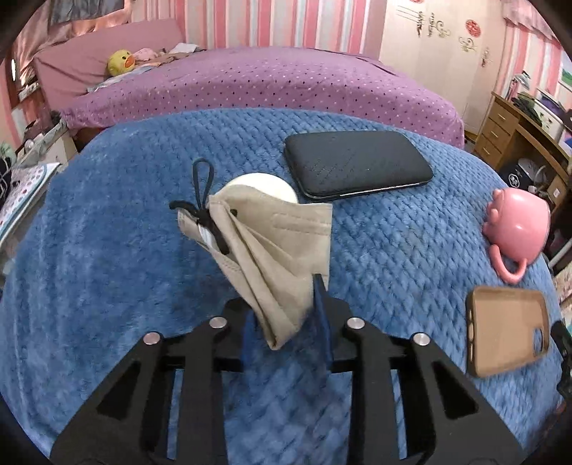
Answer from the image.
[request] what depth is the spot at pixel (425, 174) at
(in cm)
[reply] 19.8 cm
[request] camera to the spot at pixel (269, 149) distance pls
(in cm)
[reply] 21.5 cm
[request] Please compare the spot at pixel (144, 248) and the spot at pixel (215, 206) and say which is nearer to the camera.
[reply] the spot at pixel (215, 206)
[request] Guess how far the spot at pixel (304, 153) is from the lens. (in cm)
[reply] 19.3 cm
[request] depth from camera for the spot at pixel (425, 62)
(in cm)
[reply] 138.1 cm
